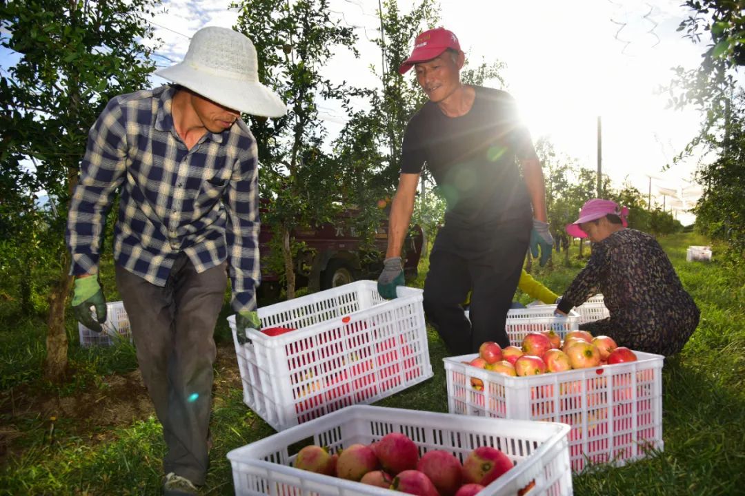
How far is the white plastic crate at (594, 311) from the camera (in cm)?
568.4
